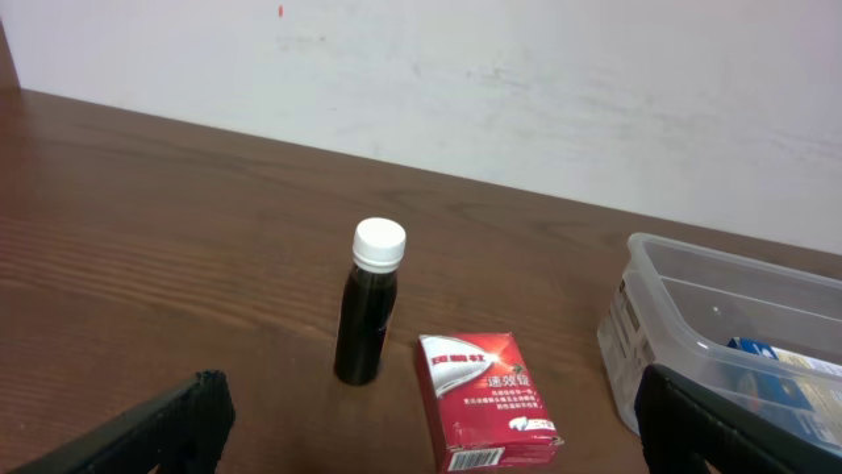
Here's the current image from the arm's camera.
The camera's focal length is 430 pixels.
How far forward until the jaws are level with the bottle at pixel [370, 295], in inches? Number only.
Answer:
5
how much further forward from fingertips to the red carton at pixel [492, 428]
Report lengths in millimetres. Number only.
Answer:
100
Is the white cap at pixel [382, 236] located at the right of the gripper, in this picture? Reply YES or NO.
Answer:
NO
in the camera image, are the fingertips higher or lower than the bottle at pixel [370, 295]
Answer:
lower
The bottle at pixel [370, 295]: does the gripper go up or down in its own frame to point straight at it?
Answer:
down
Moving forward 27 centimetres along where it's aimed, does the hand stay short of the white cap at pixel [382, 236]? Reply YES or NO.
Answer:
NO
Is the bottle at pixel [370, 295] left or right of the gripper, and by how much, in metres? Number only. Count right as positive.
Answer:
-0.03
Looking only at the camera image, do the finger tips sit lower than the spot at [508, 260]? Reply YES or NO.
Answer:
YES
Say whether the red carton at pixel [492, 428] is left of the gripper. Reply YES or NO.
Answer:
NO
